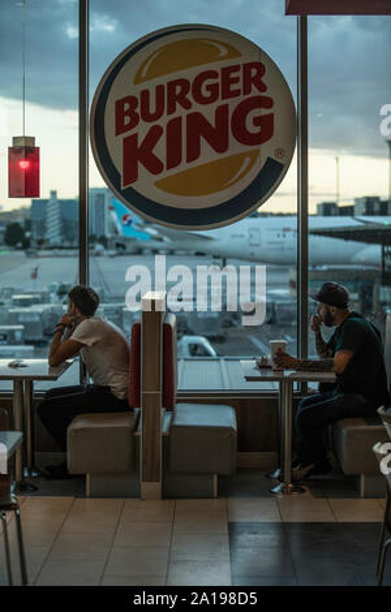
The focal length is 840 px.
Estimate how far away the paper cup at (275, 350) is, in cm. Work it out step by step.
Opposite edges: (274, 339), (276, 369)
Physical size ≈ 18.3 cm
Apparent size = √((276 - 274)² + (369 - 339)²) = 30 px
Distance = focal length × physical size / apparent size = 840 × 18.3 / 30 = 512.4 cm
